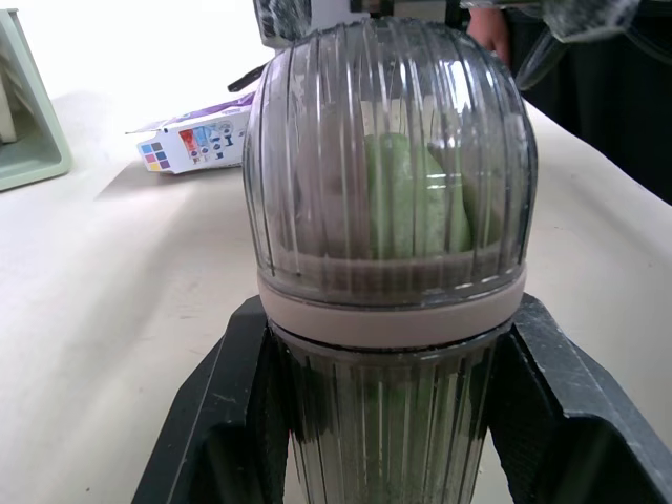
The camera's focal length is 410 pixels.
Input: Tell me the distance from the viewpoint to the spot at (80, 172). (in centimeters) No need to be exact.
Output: 37 centimeters
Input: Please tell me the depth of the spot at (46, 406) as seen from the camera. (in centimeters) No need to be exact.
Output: 16 centimeters
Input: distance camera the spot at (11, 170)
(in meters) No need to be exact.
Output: 0.37 meters
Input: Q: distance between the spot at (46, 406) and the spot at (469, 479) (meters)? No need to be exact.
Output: 0.16 meters
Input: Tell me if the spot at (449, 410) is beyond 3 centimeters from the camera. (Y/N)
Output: Y
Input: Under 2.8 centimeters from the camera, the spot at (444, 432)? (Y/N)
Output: N
